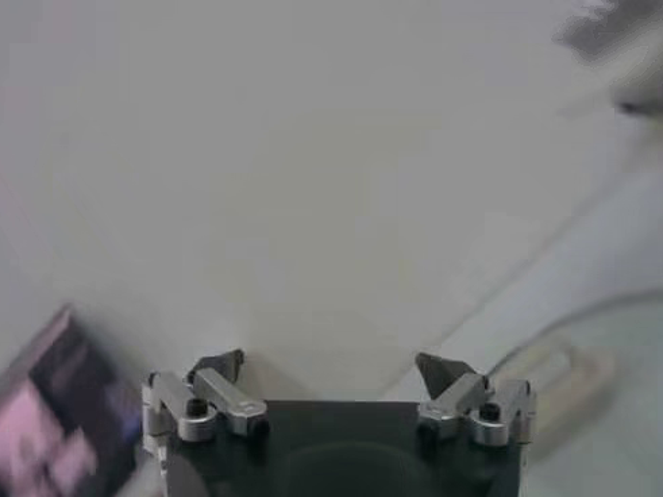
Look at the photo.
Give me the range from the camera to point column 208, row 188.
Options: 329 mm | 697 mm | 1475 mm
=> 697 mm
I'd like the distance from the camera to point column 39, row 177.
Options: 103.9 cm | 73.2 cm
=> 73.2 cm
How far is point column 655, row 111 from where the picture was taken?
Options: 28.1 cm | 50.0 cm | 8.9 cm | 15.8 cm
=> 28.1 cm
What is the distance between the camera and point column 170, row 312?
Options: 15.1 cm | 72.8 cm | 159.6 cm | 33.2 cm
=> 72.8 cm
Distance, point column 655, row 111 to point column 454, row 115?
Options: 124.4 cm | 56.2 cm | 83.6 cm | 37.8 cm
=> 37.8 cm
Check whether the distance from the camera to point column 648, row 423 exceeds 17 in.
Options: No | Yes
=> No
